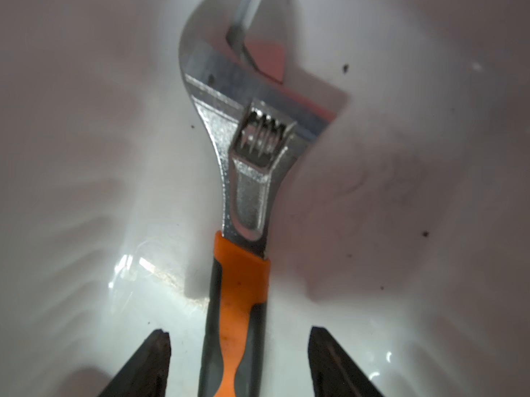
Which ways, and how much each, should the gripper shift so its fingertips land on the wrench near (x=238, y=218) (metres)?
Right 0.000 m, then up 0.041 m, then forward 0.021 m
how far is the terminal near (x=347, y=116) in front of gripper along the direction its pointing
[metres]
I can't tell, because I don't see any terminal.
